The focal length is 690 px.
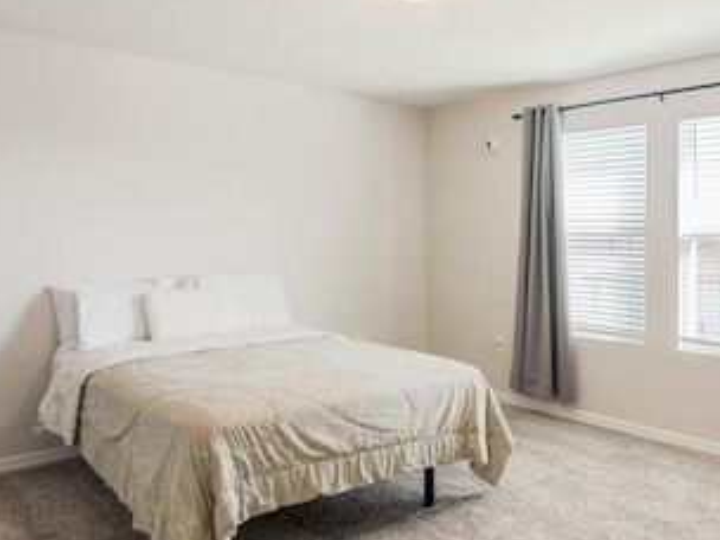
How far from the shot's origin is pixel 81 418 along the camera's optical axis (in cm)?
313

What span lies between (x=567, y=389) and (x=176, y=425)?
9.01 feet

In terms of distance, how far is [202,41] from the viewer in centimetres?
377

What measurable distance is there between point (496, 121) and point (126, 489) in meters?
3.42

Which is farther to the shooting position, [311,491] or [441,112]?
[441,112]

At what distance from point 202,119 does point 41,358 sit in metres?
1.65

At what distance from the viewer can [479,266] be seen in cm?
499

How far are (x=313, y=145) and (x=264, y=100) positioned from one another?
0.45m

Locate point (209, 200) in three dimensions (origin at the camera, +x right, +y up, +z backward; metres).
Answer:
(-0.91, 0.43, -4.40)

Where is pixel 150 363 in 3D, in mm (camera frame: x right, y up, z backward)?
(-921, -422, -3200)

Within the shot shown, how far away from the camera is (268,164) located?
4.64 m

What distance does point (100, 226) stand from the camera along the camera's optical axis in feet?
13.2

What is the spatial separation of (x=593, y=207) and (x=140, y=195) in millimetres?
2735

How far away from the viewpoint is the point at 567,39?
3.45 metres

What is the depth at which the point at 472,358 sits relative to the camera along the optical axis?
507cm

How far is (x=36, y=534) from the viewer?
2911mm

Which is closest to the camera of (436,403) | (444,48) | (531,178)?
(436,403)

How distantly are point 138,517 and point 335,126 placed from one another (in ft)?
10.4

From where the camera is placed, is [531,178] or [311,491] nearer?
[311,491]

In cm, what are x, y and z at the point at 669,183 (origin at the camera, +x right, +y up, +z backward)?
(179, 50, -381)

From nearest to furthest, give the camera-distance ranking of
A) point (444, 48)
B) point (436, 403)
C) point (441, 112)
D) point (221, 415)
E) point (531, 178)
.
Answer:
point (221, 415) → point (436, 403) → point (444, 48) → point (531, 178) → point (441, 112)

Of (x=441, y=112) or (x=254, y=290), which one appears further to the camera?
(x=441, y=112)

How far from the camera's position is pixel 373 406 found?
105 inches
